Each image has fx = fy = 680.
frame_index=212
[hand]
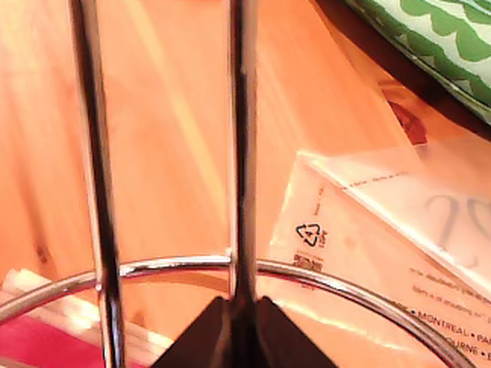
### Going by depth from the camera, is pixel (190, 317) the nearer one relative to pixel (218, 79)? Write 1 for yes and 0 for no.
1

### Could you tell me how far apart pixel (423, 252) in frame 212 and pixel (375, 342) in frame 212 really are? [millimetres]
46

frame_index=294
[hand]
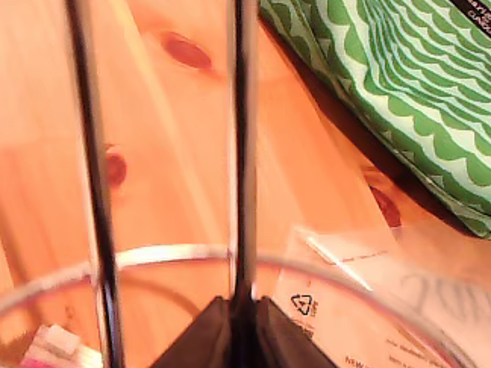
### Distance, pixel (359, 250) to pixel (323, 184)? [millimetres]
39

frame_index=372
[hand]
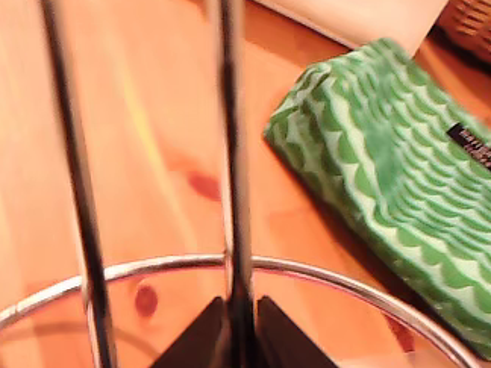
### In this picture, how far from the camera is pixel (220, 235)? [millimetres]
373

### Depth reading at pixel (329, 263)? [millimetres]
391

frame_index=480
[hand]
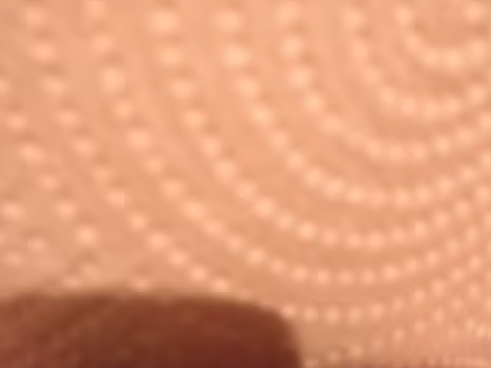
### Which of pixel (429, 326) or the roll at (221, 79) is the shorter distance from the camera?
roll at (221, 79)

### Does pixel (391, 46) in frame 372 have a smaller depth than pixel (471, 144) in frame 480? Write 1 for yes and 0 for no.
0

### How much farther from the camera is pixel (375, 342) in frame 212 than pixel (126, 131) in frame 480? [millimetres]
205

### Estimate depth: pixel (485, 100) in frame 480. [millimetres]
71

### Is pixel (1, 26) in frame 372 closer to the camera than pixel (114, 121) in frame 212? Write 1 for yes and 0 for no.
0

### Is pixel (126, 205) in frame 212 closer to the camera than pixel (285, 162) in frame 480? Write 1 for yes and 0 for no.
0

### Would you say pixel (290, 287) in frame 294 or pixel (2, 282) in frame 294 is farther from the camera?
pixel (290, 287) in frame 294

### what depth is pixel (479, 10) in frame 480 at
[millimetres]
65

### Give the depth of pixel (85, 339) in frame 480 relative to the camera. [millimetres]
72

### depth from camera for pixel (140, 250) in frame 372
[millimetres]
348

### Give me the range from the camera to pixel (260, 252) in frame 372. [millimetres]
378

